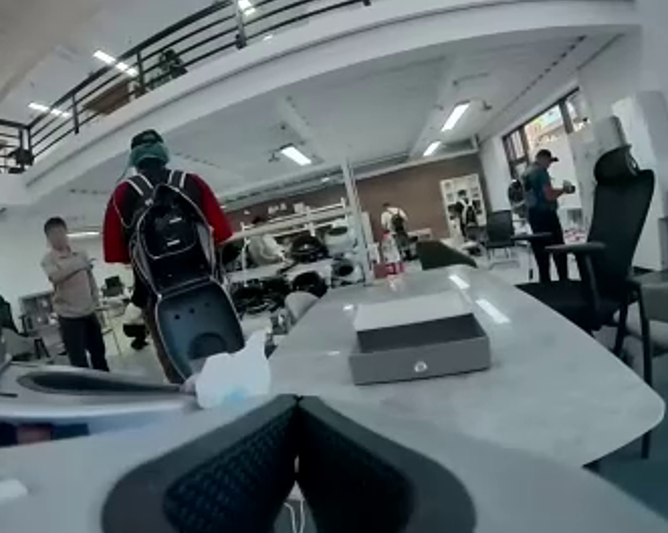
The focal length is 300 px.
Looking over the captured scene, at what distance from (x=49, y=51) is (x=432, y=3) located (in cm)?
500.1

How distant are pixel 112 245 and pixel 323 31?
2312 mm

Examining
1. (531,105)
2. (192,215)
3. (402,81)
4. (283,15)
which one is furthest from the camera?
(531,105)

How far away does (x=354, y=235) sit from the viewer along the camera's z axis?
102.95 inches

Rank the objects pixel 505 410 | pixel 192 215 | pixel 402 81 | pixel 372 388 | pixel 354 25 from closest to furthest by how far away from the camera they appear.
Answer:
pixel 505 410, pixel 372 388, pixel 192 215, pixel 354 25, pixel 402 81

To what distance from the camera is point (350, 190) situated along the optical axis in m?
2.507

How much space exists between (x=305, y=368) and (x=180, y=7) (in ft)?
15.160

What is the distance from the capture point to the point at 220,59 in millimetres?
2287

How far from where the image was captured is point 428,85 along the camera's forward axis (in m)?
3.489

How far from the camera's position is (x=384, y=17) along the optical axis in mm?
2057

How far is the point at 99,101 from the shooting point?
2.900 m

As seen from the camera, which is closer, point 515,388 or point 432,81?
point 515,388

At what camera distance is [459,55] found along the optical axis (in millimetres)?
2629

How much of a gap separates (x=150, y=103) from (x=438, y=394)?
333.3 cm

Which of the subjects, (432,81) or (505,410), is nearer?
(505,410)

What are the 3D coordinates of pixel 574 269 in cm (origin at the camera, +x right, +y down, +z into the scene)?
(280.6, 6.8, 311.0)

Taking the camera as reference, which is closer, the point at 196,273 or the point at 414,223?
the point at 196,273

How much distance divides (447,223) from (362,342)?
5.211 metres

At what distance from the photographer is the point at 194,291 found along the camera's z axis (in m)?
1.191

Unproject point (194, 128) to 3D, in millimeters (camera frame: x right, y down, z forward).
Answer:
(-1416, -1416, 2745)

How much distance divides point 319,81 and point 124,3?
295.1 centimetres

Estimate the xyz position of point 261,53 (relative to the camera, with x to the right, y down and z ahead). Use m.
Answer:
(-0.604, -1.842, 2.236)

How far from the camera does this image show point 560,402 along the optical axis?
343mm
